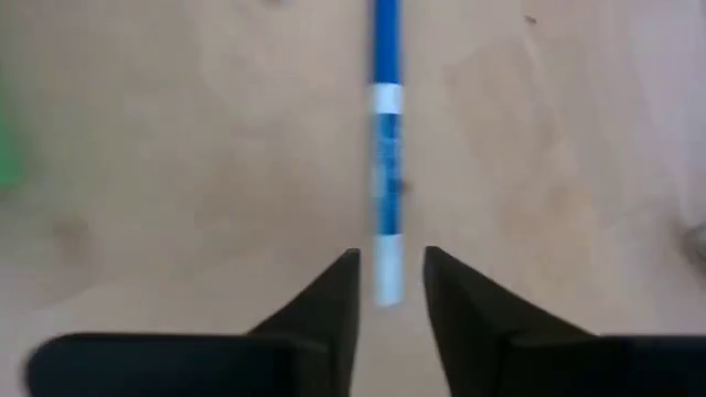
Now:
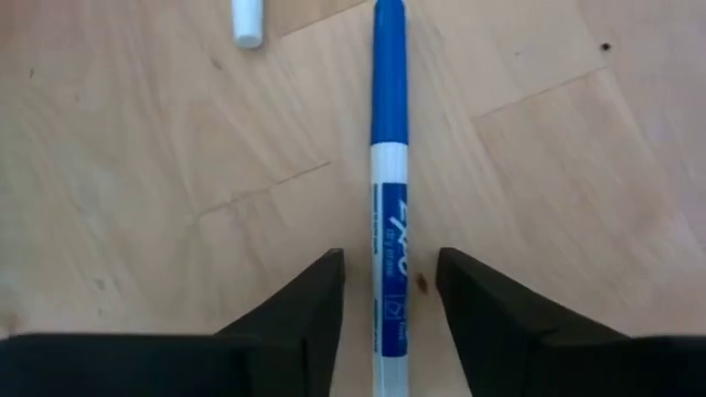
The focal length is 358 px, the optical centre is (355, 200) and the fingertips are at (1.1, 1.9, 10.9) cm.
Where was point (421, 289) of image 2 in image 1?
[411, 189]
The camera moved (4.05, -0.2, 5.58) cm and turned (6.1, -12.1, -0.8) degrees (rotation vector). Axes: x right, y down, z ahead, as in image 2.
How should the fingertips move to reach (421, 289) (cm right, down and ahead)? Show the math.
Match in image 1: (411, 189)
Lens distortion: small
Corrected for the turn = (411, 189) rotated by (-6.1, 12.1, 0.8) degrees = (493, 229)
Parallax in x = 493 - 421 = 72 px
Pixels from centre = 493 - 355 = 138 px
Depth = (focal length · move right - pixels from centre · move ahead) / parallax = (358 · 4.05 - 138 · 5.58) / 72 = (1449.9 - 770.04) / 72 = 679.86 / 72 = 9.4 cm
Right of the camera = (x - centre x) · depth / focal length = (421 - 355) · 9.4 / 358 = 1.7 cm
Down from the camera = (y - centre y) · depth / focal length = (289 - 200) · 9.4 / 358 = 2.3 cm
From the fingertips = (right, down, depth) - fingertips = (1.7, 2.3, 9.4) - (1.1, 1.9, 10.9) = (0.6, 0.4, -1.5) cm
Between the fingers? yes
